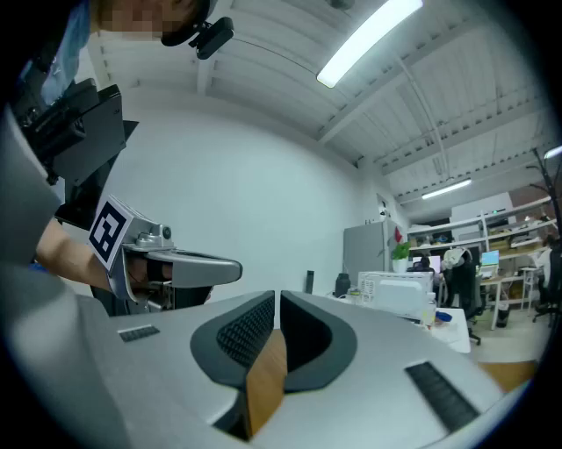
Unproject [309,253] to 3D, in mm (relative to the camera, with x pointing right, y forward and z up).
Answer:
(280, 1215, -297)

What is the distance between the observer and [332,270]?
128.2cm

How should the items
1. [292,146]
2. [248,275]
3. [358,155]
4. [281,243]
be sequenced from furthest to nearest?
1. [358,155]
2. [292,146]
3. [281,243]
4. [248,275]

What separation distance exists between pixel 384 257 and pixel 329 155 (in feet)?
4.587

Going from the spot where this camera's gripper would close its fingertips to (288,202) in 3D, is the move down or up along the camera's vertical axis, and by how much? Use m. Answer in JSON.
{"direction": "up", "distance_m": 0.246}

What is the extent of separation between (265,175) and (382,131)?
6.335 ft

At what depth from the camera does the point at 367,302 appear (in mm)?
692

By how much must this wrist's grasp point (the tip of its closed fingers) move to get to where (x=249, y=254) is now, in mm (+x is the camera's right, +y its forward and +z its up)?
(-231, 906, -202)

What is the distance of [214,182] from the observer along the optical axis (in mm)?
1005

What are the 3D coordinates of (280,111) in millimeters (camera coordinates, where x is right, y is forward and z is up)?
(8, 1466, 1491)

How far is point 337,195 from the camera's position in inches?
59.36

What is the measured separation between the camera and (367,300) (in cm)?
69.4

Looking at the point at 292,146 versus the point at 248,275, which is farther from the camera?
the point at 292,146

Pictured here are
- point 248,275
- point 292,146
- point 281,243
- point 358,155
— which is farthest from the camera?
point 358,155

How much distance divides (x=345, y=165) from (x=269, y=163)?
3.883 ft

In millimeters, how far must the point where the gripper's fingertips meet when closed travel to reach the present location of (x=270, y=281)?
1023

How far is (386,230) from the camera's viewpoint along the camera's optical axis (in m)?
1.067

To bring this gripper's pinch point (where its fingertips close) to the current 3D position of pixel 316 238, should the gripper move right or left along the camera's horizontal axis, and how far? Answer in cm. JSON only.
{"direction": "right", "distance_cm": 36.9}

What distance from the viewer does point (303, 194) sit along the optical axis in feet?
4.306

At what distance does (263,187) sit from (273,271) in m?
0.741

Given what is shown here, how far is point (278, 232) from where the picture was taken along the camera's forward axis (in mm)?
1137

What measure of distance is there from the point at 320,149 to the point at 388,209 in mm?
1292

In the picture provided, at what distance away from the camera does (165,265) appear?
109mm

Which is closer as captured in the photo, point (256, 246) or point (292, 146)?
point (256, 246)

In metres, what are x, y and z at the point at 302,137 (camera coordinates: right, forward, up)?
(0.285, 1.487, 1.081)

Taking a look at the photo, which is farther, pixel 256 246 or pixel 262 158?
pixel 262 158

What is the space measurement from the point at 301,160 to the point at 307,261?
1.097 m
